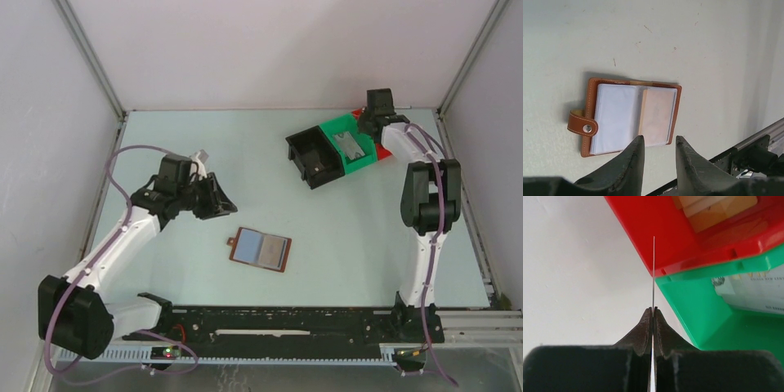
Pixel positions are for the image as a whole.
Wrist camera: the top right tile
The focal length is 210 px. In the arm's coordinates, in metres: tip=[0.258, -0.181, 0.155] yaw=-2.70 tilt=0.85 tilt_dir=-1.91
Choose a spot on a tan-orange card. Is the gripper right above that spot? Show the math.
Tan-orange card: pixel (657, 116)
Where the gripper would land: (589, 101)
Offset right in the picture ≈ 0.104 m
Offset up in the picture ≈ -0.042 m
Picture right, in the arm's axes = (cos(yaw), sin(yaw)) = (cos(-2.70), sin(-2.70)) = (-0.904, -0.427)
Picture up, in the arm's axes = (-sin(yaw), cos(yaw)) = (0.427, -0.904)
Move = offset right × picture right + offset up × picture up = 0.104 × (-0.904, -0.427) + (-0.042) × (0.427, -0.904) = (-0.112, -0.006) m
New position = tip + move = (0.258, -0.181) + (-0.112, -0.006) = (0.146, -0.187) m
Length of the move = √((-0.112)² + (-0.006)²) = 0.112 m
Lined up (within 0.02 m)? 0.112 ≥ 0.02, so no
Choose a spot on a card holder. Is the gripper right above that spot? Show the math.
Card holder: pixel (632, 116)
Where the gripper would land: (589, 101)
Offset right in the picture ≈ 0.058 m
Offset up in the picture ≈ -0.032 m
Picture right, in the arm's axes = (cos(yaw), sin(yaw)) = (cos(-2.70), sin(-2.70)) = (-0.904, -0.427)
Picture up, in the arm's axes = (-sin(yaw), cos(yaw)) = (0.427, -0.904)
Move = offset right × picture right + offset up × picture up = 0.058 × (-0.904, -0.427) + (-0.032) × (0.427, -0.904) = (-0.066, 0.004) m
New position = tip + move = (0.258, -0.181) + (-0.066, 0.004) = (0.192, -0.177) m
Length of the move = √((-0.066)² + 0.004²) = 0.066 m
Lined up (within 0.02 m)? 0.066 ≥ 0.02, so no
